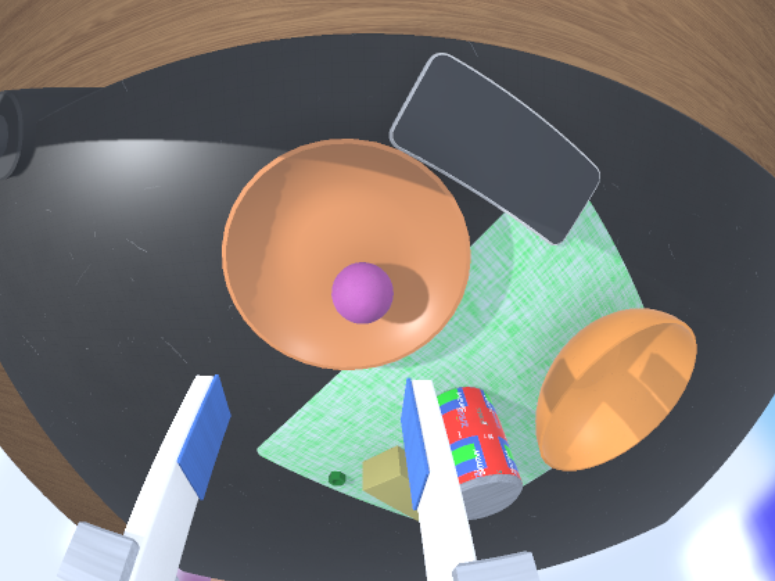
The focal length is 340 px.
- On which side, left or right, of the fingers is the phone?
- right
- Tell me if the bowl at (612, 387) is further right than the fingers.
- yes
- What distance separates the bowl at (612, 387) from the camera?
- 30.4 cm
